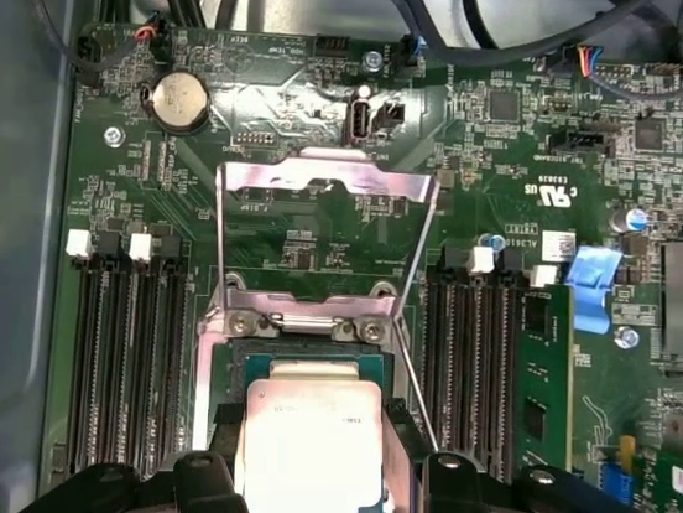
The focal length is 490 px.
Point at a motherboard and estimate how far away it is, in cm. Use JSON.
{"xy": [541, 166], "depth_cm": 18.6}
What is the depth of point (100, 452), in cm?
16.9
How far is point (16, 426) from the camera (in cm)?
15.6
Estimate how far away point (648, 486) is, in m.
0.160
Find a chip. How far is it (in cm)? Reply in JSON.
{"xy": [648, 129], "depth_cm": 18.9}
